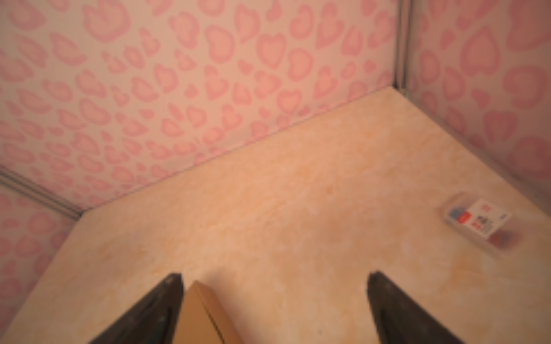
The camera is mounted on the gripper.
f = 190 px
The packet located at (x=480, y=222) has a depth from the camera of 242 mm.
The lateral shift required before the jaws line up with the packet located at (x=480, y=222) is 263 mm right.
